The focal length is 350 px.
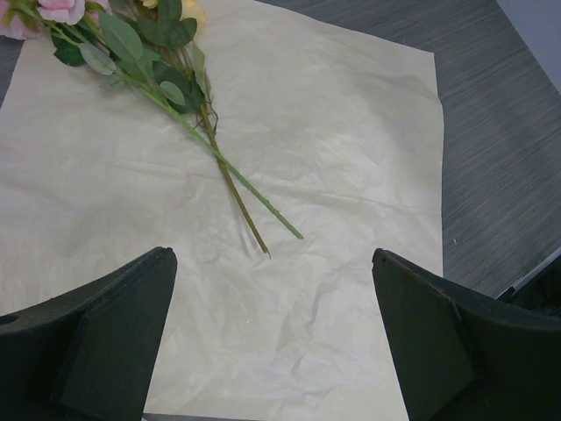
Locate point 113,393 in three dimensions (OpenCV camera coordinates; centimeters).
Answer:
(-4.6, 4.9, 9.3)

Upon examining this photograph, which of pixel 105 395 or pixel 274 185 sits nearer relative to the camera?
pixel 105 395

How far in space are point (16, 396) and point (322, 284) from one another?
0.372 metres

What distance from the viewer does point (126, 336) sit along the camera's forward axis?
0.101 meters

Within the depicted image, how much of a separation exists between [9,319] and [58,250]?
0.331m

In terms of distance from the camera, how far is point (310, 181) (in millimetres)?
445

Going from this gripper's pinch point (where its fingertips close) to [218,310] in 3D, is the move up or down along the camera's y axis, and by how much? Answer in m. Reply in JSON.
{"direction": "down", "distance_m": 0.090}

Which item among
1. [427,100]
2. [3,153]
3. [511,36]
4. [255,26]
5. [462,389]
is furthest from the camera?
[511,36]

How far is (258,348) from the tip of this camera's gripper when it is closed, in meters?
0.269

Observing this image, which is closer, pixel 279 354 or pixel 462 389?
pixel 462 389

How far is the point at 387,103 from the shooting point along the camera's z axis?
49.8 cm

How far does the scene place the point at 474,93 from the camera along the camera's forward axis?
1.802 feet

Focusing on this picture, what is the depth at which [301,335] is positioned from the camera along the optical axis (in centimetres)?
39.6

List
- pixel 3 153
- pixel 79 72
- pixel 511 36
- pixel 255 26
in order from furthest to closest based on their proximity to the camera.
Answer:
pixel 511 36, pixel 255 26, pixel 79 72, pixel 3 153

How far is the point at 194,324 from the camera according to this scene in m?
0.372

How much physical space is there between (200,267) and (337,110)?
0.911 ft

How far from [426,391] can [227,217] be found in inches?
13.02

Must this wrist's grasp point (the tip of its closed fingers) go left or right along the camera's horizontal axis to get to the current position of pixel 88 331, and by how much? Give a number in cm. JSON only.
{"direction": "left", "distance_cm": 4.2}

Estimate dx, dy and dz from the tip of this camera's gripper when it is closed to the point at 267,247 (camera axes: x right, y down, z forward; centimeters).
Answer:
(-1.3, 2.4, 26.2)

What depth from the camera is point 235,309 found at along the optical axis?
1.267 ft

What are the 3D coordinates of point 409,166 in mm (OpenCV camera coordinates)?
(180, -65, 481)

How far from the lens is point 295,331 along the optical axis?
1.299 feet

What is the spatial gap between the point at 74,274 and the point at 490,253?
529mm

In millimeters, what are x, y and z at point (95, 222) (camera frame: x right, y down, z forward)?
(-203, 11, 372)

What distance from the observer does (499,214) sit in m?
0.505

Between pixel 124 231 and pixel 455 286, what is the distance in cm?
35.5

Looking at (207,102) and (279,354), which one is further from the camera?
(207,102)
